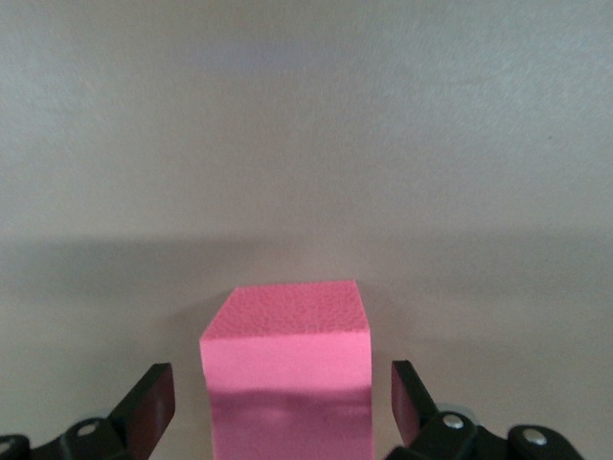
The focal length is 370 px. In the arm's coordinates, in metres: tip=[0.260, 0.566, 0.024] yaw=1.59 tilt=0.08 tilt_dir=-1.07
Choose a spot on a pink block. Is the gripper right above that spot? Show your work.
Pink block: at (285, 347)
Going straight down, the gripper lands at: (284, 366)
Gap right in the picture ≈ 0.004 m
Gap up in the picture ≈ 0.024 m
Picture right, in the arm's axes = (cos(yaw), sin(yaw)) = (cos(1.59), sin(1.59)) = (-0.019, 1.000)
Picture up, in the arm's axes = (-sin(yaw), cos(yaw)) = (-1.000, -0.019)
Move = gap right × picture right + gap up × picture up = 0.004 × (-0.019, 1.000) + 0.024 × (-1.000, -0.019) = (-0.024, 0.004) m
Target = tip + move = (0.260, 0.566) + (-0.024, 0.004) = (0.236, 0.570) m
Length of the move = √((-0.024)² + 0.004²) = 0.024 m
Lined up (within 0.02 m)? 0.024 ≥ 0.02, so no
